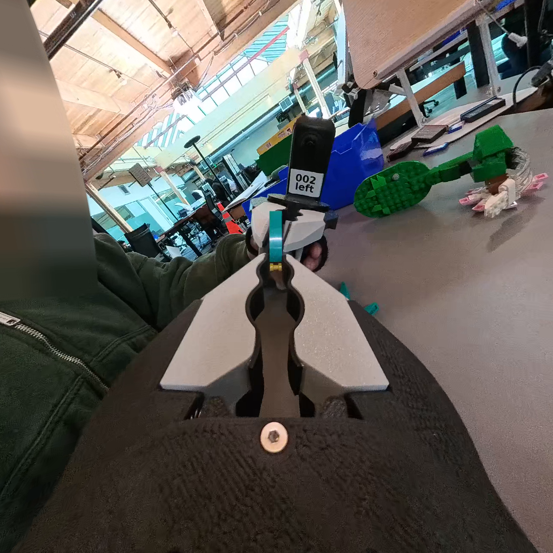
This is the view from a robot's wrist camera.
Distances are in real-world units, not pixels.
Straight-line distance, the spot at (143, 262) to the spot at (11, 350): 0.22 meters.
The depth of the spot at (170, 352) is 0.07 meters.
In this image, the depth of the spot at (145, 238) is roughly 2.69 meters.
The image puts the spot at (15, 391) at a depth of 0.18 meters.
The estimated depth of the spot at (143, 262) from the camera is 0.40 meters.
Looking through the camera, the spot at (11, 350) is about 0.20 meters away.
